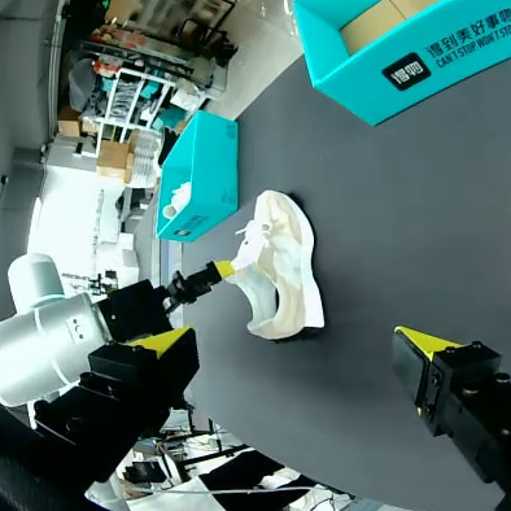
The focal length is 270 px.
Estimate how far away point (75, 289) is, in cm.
132.0
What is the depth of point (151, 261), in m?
1.55
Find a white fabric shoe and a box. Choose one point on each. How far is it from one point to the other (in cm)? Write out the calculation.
White fabric shoe: pixel (273, 262), depth ≈ 43.5 cm
Box: pixel (114, 153), depth ≈ 240.3 cm
Offset in the image plane ≈ 213.4 cm
Depth offset = 240.3 − 43.5 = 196.8 cm
Total distance = √(offset in the image plane² + depth offset²) = √(213.4² + 196.8²) = 290.3 cm
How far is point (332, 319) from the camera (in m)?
0.44
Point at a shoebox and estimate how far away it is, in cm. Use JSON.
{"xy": [201, 158], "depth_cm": 67.4}
